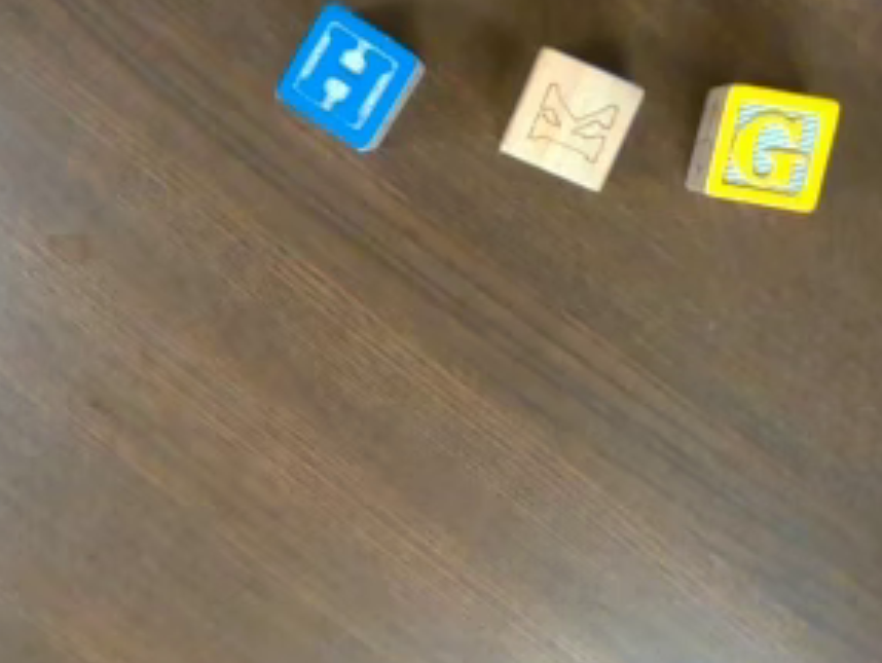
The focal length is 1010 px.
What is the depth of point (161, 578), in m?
0.351
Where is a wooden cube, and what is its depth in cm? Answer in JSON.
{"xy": [581, 106], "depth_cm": 27.5}
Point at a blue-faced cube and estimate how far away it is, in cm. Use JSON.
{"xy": [356, 72], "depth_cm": 27.9}
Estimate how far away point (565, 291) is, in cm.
31.8
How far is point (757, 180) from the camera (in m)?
0.276
